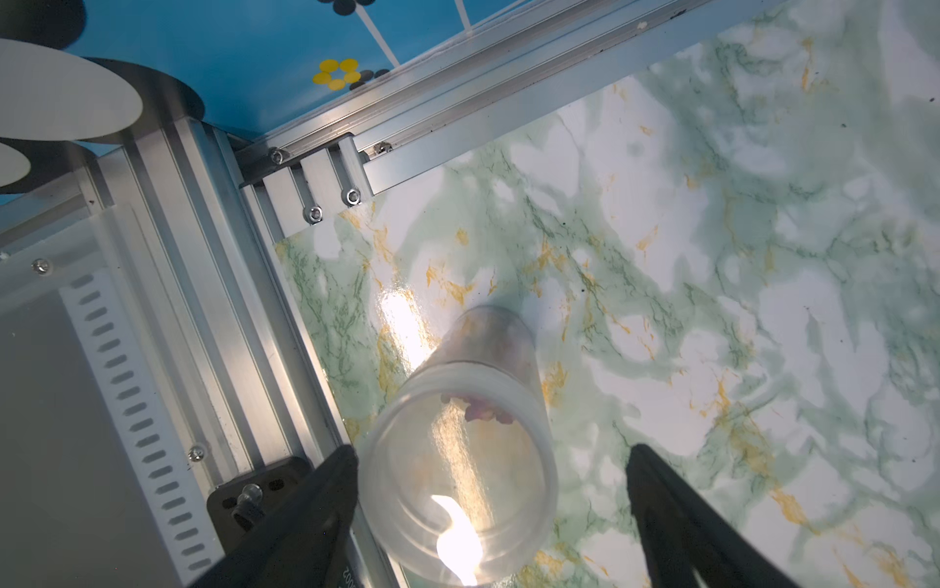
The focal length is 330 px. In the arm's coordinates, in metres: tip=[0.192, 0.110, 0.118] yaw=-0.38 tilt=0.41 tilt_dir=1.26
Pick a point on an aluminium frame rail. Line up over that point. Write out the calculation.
Aluminium frame rail: at (285, 306)
Going straight down, the gripper lands at: (490, 348)
Error right in the image ~ -0.140 m
Error up in the image ~ 0.024 m
Image right, in the arm's axes = (cos(yaw), sin(yaw)) = (cos(-0.38), sin(-0.38)) = (0.929, -0.371)
Image up, in the arm's axes = (-sin(yaw), cos(yaw)) = (0.371, 0.929)
Move = error right * image right + error up * image up = -0.140 * (0.929, -0.371) + 0.024 * (0.371, 0.929) = (-0.121, 0.074) m
Target = tip + move = (0.192, 0.110) + (-0.121, 0.074) = (0.071, 0.184) m
Length of the move = sqrt((-0.121)**2 + 0.074**2) = 0.142 m
Lined up already (within 0.02 m)? 0.142 >= 0.02, so no
